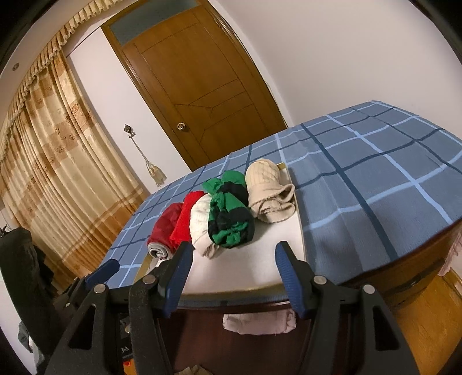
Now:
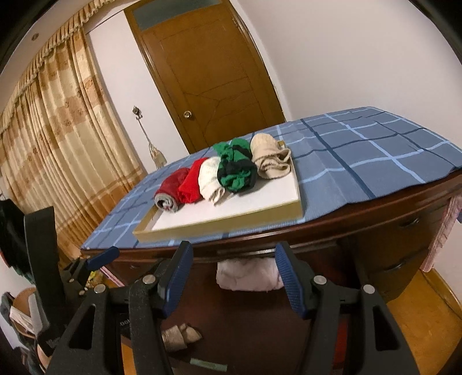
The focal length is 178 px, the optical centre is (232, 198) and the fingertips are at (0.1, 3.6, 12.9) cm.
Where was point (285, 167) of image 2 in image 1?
[289, 207]
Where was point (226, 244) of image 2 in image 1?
[226, 308]
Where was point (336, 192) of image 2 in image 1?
[351, 250]
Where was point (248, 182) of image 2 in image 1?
[245, 236]
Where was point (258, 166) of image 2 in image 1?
[256, 212]
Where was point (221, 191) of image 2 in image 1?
[215, 246]
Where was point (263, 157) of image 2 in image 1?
[261, 201]
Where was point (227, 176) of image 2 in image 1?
[219, 232]
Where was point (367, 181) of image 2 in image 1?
[389, 230]
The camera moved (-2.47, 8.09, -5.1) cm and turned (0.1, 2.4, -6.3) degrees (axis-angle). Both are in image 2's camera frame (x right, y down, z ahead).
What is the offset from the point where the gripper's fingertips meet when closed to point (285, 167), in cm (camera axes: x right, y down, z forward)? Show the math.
Match in image 1: (289, 207)
Lens distortion: small
Corrected for the turn = (289, 207) rotated by (-0.1, -2.4, 6.3) degrees = (280, 213)
Shift in y = 213 − 167 = 46 px
Pixels from centre = 213 − 198 = 15 px
Depth = (focal length × move down − pixels from centre × move ahead) ÷ shift = (178 × 8.09 − 15 × (-5.1)) ÷ 46 = (1440.02 − (-76.5)) ÷ 46 = 1516.52 ÷ 46 = 33.0 cm
Right of the camera ≈ 10.3 cm
Down from the camera ≈ -6.0 cm
From the fingertips = (right, down, depth) − fingertips = (10.3, -6.0, 33.0) − (0.1, 3.6, 12.9) = (10.2, -9.6, 20.1) cm
Is that point where the fingertips would close? no
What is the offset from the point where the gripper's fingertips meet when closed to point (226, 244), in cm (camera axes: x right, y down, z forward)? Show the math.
Match in image 1: (226, 308)
Lens distortion: too large to triangulate
Depth ≈ 24.9 cm
Right of the camera ≈ -0.9 cm
Down from the camera ≈ 6.6 cm
From the fingertips = (right, down, depth) − fingertips = (-0.9, 6.6, 24.9) − (0.1, 3.6, 12.9) = (-1.0, 3.0, 12.0) cm
Is that point where the fingertips would close? no
